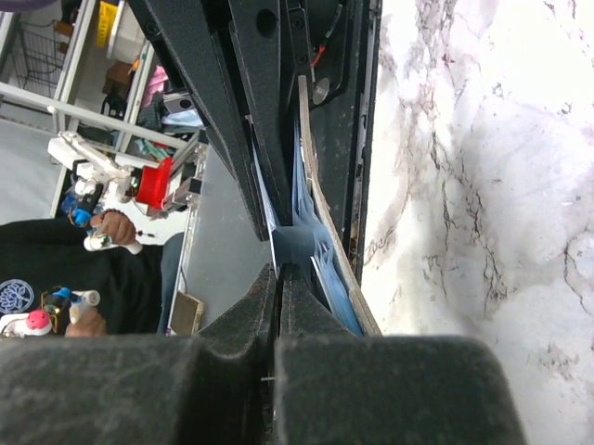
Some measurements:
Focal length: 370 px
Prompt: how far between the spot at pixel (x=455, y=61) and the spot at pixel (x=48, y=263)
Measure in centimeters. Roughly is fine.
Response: 113 centimeters

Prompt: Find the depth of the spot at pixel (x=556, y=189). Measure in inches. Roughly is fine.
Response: 7 inches

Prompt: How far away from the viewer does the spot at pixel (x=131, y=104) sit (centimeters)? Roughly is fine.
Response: 192 centimeters

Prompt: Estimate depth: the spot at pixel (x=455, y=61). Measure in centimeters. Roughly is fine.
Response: 26 centimeters

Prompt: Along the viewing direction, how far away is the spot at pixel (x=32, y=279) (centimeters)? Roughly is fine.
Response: 98 centimeters

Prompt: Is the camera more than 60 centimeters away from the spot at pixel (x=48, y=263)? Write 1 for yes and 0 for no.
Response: 1

